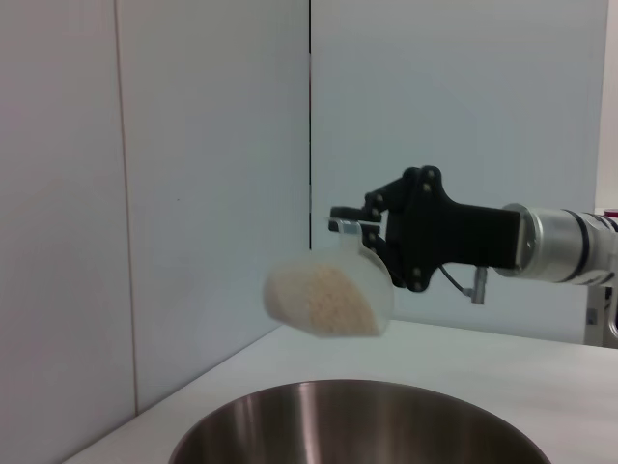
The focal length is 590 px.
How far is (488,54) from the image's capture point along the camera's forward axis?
795 mm

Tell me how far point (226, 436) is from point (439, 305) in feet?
1.801

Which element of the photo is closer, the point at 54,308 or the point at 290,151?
the point at 54,308

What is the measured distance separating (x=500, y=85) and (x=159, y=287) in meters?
0.518

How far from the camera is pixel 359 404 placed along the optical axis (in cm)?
43.2

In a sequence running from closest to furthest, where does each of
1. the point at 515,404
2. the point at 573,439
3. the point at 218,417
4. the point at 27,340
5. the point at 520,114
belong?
the point at 218,417 < the point at 27,340 < the point at 573,439 < the point at 515,404 < the point at 520,114

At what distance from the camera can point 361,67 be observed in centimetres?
86.7

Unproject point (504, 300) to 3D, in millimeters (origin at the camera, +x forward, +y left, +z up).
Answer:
(837, -286, -93)

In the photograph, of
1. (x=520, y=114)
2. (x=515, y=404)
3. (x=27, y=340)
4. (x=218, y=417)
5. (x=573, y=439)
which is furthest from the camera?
(x=520, y=114)

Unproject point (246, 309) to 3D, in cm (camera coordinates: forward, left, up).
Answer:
(78.3, 7.4, -10.1)

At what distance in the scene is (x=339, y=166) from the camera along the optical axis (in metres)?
0.905

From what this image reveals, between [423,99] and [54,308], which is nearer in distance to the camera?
[54,308]

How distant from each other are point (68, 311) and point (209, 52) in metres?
0.329

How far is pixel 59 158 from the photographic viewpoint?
1.620 feet

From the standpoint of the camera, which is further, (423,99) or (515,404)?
(423,99)

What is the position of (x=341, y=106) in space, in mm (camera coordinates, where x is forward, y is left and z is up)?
(889, -59, 193)

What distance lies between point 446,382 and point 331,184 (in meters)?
0.367

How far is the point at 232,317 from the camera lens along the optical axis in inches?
29.59

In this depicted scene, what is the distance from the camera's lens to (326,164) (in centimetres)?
91.3

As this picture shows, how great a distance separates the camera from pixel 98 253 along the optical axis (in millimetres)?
541

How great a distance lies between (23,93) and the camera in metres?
0.460

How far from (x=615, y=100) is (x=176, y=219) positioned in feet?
6.612

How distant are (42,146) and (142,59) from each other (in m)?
0.148
